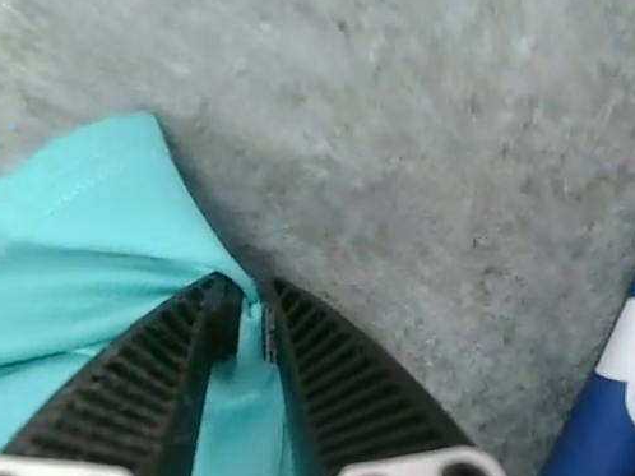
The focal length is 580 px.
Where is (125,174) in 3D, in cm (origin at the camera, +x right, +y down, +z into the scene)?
(-4.6, -1.5, 13.6)

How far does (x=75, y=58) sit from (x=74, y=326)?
6.5 centimetres

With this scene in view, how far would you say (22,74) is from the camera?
0.135 metres

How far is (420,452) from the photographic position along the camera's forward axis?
3.36 inches

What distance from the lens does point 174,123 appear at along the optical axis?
0.461 ft

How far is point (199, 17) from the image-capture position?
0.441 ft

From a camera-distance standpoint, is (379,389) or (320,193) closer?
(379,389)

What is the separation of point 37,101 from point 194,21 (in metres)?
0.043

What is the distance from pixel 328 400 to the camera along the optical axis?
0.097 metres

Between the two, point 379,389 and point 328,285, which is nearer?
point 379,389

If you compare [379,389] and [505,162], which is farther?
[505,162]

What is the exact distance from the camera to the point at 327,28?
0.449 ft

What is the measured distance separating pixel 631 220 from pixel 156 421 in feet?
0.423

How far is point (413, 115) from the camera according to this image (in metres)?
0.144

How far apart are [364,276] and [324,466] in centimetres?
7.5

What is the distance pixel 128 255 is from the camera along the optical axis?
139 millimetres

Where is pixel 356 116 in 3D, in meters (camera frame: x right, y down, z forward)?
(0.010, -0.030, 0.143)

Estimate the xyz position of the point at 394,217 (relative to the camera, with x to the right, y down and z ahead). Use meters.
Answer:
(0.020, -0.005, 0.151)

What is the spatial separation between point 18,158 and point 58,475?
0.304 feet

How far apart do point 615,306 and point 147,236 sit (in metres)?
0.124

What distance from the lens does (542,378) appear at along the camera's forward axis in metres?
0.166
